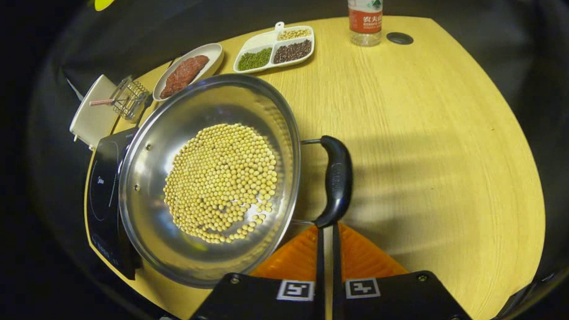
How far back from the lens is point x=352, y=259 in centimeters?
9.3
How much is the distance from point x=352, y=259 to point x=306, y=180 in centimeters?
13.2
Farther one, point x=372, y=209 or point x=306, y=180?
point x=306, y=180
